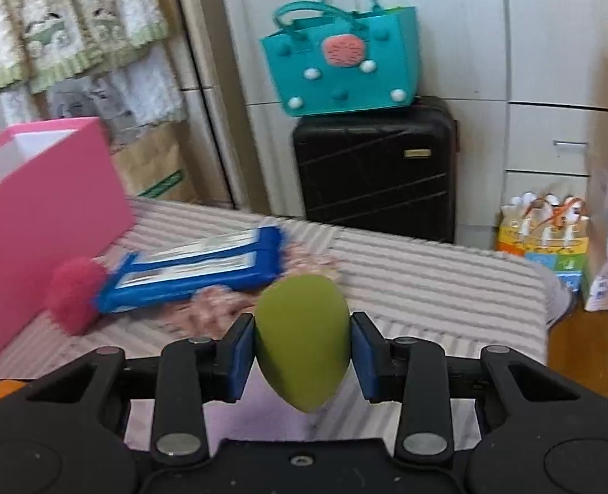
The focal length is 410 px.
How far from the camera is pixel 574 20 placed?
69.6 cm

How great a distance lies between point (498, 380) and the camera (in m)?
0.075

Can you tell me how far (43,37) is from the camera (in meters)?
0.825

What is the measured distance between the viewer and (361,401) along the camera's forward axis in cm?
20.2

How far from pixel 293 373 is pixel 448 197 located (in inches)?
32.24

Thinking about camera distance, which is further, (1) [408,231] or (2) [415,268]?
(1) [408,231]

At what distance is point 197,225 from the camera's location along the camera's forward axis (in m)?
0.359

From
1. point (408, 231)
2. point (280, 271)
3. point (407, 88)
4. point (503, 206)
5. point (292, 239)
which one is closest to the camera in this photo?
point (280, 271)

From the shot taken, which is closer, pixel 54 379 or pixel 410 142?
pixel 54 379

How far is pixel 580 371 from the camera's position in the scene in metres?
0.850

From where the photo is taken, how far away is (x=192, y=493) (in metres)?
0.047

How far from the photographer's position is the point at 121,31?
101.8 cm

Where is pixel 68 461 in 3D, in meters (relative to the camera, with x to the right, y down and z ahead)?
(-0.034, 0.031, 0.047)

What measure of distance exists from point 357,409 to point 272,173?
3.621 ft

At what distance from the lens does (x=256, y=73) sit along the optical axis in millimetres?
1062

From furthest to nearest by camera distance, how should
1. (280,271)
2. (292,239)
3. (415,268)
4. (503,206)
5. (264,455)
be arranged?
(503,206)
(292,239)
(415,268)
(280,271)
(264,455)

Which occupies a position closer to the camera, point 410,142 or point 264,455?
point 264,455

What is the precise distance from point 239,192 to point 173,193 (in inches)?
8.51

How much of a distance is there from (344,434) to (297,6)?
0.684 meters

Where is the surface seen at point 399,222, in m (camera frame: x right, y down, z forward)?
(0.216, -0.054, 0.931)

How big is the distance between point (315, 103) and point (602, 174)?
28.92 inches

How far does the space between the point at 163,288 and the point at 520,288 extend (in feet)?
0.749

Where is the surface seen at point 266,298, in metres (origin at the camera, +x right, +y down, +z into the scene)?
(-0.013, 0.018, 0.147)
